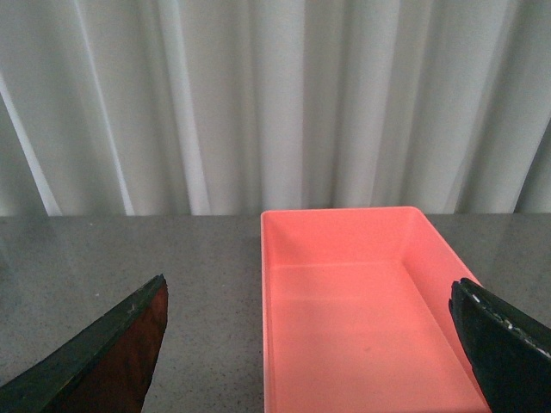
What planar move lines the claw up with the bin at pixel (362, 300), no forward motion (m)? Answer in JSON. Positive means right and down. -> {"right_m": 0.117, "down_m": 0.291}
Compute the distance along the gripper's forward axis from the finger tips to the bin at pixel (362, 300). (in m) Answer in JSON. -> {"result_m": 0.289}
